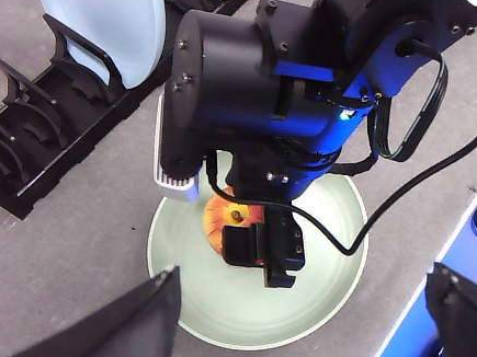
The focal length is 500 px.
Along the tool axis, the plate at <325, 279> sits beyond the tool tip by 268 millimetres.
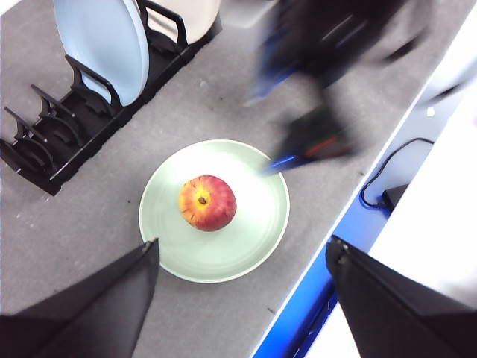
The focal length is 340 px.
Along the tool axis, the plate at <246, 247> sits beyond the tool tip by 264 millimetres.
